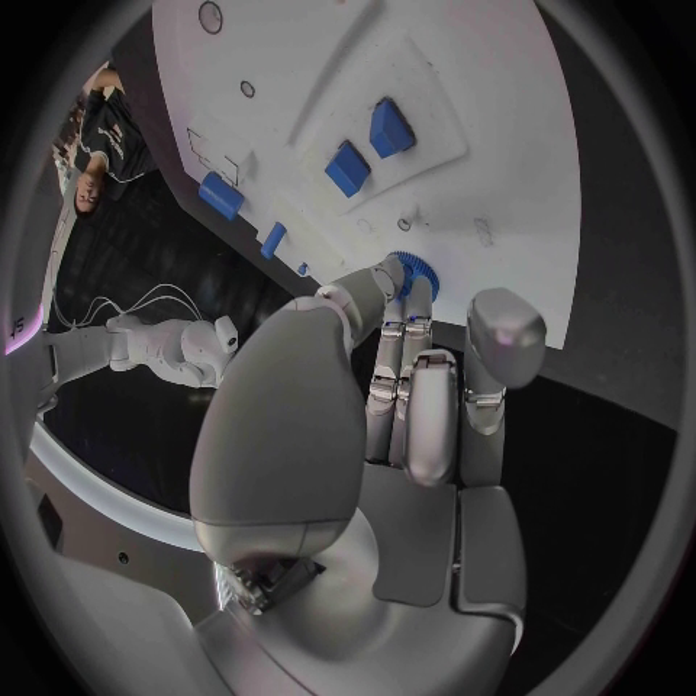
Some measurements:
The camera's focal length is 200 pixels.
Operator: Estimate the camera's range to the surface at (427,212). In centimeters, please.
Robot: The surface at (427,212) sits about 11.7 centimeters away.
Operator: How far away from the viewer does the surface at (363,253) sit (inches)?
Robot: 8.2 inches.
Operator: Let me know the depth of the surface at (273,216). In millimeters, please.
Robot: About 214 millimeters.
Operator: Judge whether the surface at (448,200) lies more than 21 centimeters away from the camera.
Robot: nope
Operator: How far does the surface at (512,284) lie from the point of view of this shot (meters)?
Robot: About 0.117 meters from the camera.
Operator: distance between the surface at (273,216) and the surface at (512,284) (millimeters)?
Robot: Looks like 257 millimeters.
